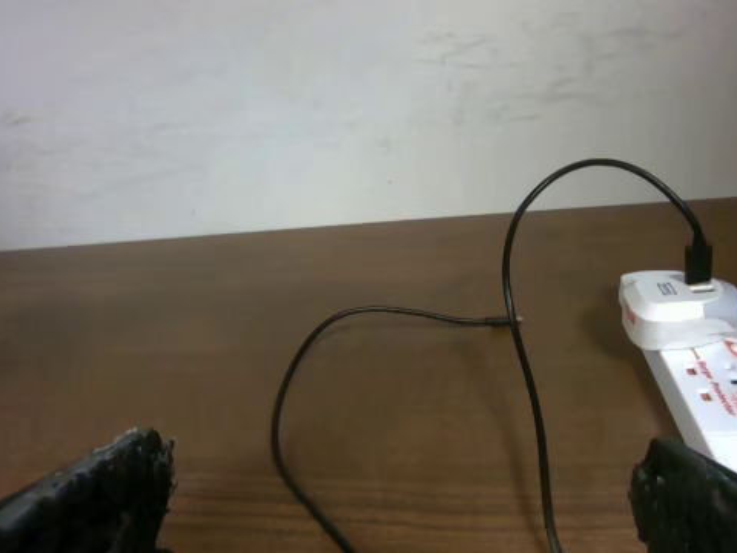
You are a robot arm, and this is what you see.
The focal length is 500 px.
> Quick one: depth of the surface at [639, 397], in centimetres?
approx. 31.9 centimetres
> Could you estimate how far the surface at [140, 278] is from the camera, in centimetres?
approx. 60.4 centimetres
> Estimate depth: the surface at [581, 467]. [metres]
approx. 0.281 metres
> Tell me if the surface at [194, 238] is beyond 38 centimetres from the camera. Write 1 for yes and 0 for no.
1
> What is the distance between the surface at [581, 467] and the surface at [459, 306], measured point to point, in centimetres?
approx. 19.1 centimetres
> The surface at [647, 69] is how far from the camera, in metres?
approx. 0.504 metres
